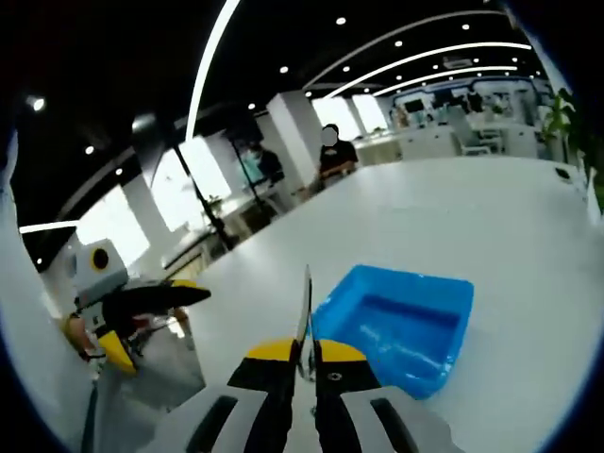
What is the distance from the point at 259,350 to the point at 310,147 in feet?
12.662

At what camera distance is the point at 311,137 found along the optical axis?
3.452m

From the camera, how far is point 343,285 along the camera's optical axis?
0.854 feet

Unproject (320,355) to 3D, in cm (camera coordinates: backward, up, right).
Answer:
(-8.3, -5.4, 0.7)

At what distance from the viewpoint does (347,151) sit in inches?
85.12

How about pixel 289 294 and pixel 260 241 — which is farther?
pixel 260 241

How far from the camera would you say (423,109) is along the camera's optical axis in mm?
3413

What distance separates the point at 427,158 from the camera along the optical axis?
2.036 m

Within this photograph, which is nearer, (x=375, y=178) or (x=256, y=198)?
(x=375, y=178)

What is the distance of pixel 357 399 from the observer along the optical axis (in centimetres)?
4.9

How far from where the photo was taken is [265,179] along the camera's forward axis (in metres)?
1.888

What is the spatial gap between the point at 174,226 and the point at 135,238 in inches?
36.79

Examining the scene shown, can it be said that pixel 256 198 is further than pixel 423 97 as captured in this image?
No

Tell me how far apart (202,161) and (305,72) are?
8.963 ft

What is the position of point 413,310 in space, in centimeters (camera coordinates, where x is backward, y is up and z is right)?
(-22.3, -9.0, 14.3)

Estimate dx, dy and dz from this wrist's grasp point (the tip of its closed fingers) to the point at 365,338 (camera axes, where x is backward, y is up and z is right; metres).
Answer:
(-0.099, -0.062, 0.074)

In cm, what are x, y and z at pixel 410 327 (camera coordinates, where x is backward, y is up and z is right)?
(-20.6, -10.6, 13.1)

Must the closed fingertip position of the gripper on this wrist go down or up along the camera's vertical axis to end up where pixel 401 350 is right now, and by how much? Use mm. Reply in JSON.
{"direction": "down", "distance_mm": 64}

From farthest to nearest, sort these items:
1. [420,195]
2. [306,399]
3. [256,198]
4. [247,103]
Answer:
[247,103]
[256,198]
[420,195]
[306,399]

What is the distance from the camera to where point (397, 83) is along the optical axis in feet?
12.803

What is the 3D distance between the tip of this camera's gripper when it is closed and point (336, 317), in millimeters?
137

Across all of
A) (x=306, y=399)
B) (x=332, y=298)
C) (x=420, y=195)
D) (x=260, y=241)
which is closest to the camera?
(x=306, y=399)

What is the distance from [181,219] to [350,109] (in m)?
5.144

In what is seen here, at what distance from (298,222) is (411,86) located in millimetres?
6003

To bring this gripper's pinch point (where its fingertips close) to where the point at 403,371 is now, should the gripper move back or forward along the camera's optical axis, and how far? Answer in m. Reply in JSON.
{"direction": "forward", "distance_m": 0.036}

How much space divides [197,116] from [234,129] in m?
2.161

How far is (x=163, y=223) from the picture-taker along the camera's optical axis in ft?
10.797
